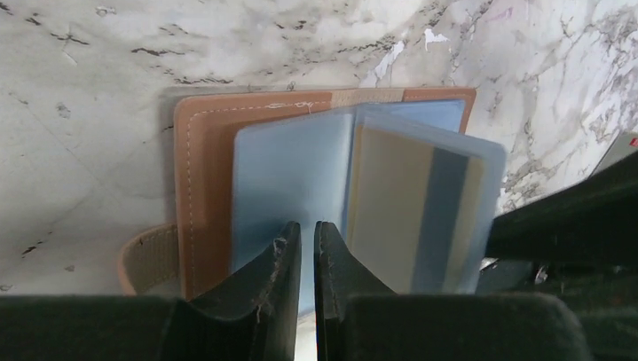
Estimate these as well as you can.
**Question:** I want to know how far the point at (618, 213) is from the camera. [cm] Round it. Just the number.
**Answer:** 11

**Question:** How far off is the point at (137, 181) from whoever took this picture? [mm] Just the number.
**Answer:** 115

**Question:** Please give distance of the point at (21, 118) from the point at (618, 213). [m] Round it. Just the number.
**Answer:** 0.16

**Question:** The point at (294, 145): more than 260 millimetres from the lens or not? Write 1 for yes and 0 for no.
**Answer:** 0

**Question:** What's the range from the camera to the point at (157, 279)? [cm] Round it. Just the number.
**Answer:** 13

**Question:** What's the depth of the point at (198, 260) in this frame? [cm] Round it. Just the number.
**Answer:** 13

